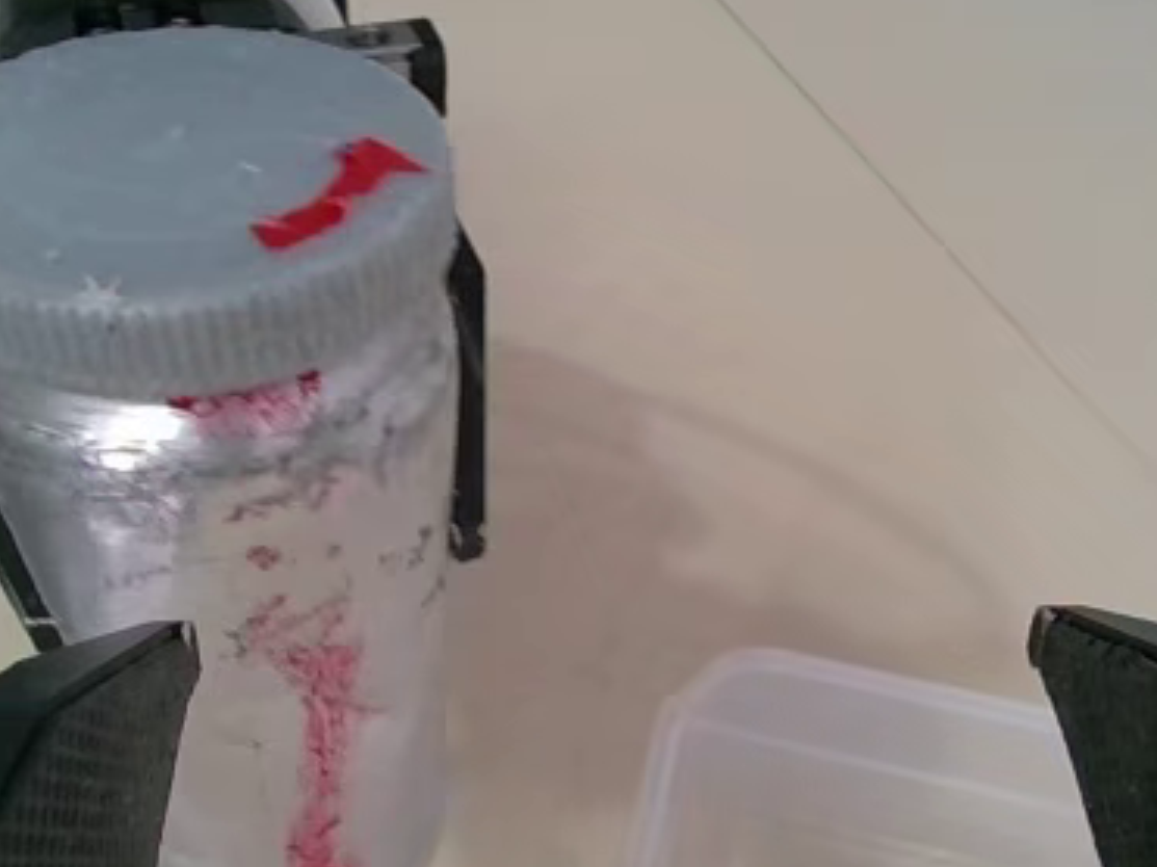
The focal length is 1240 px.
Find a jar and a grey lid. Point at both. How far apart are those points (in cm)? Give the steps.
Jar: pixel (176, 241), depth ≈ 10.0 cm
Grey lid: pixel (85, 188), depth ≈ 10.4 cm
Difference across the image ≈ 1.0 cm
Depth difference = 10.4 - 10.0 = 0.4 cm
Total distance = √(difference across the image² + depth difference²) = √(1.0² + 0.4²) = 1.1 cm
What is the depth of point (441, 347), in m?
0.12
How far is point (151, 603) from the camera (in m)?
0.12
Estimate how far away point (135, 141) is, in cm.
10.8
